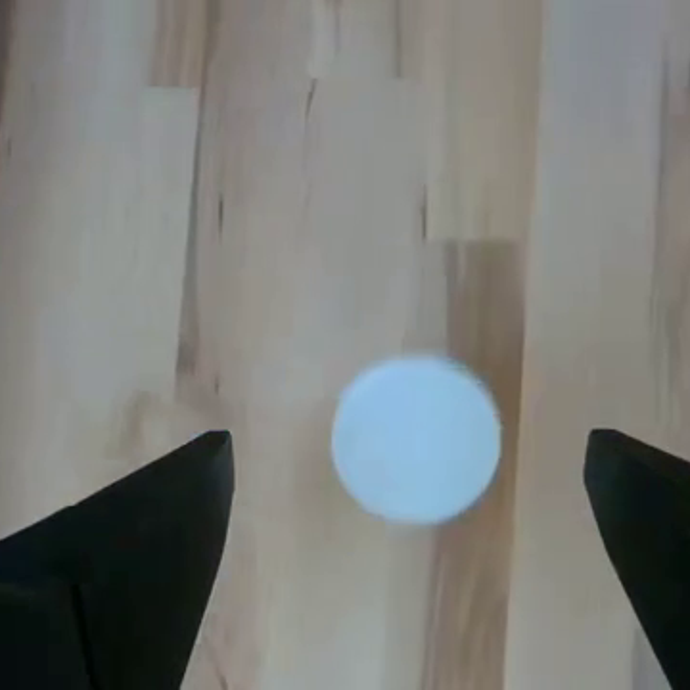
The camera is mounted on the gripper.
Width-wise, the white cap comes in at 0.044 m.
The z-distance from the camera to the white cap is 0.163 m.
